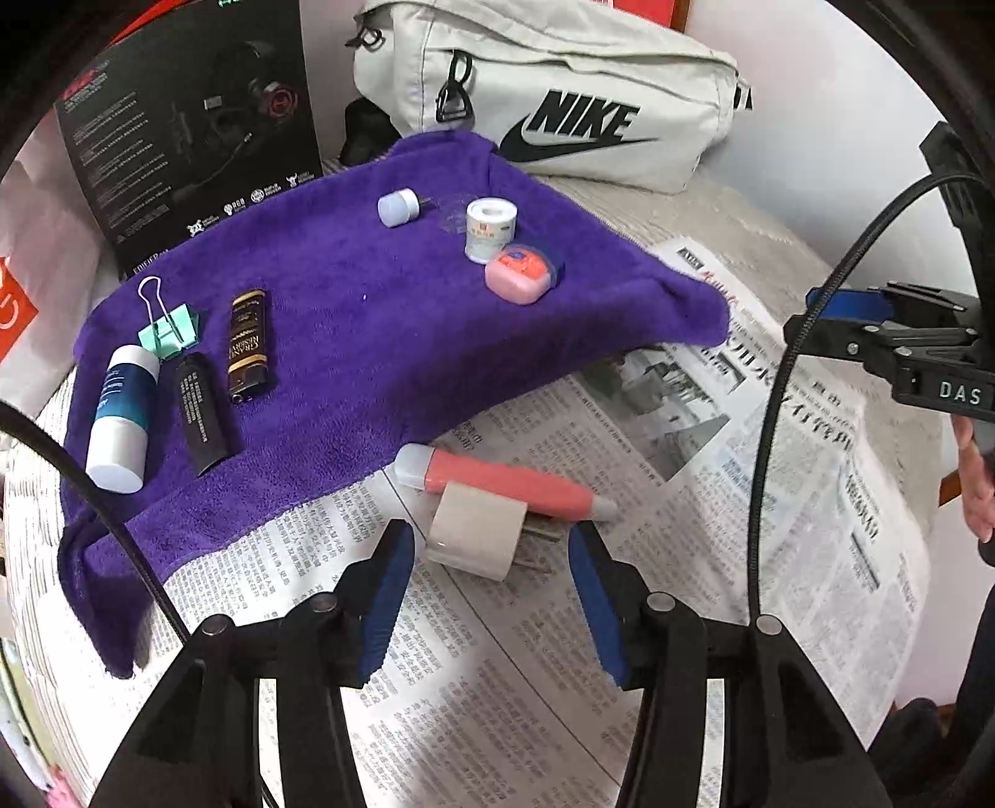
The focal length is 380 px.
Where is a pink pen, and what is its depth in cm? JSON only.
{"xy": [504, 482], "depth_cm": 14.0}
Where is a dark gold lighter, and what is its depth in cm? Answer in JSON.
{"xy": [249, 344], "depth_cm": 16.3}
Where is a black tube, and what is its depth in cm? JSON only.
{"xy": [199, 413], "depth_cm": 14.3}
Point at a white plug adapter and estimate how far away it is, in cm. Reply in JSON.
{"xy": [478, 532], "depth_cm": 11.9}
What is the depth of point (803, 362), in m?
0.195
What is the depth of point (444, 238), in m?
0.222
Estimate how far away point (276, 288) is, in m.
0.197
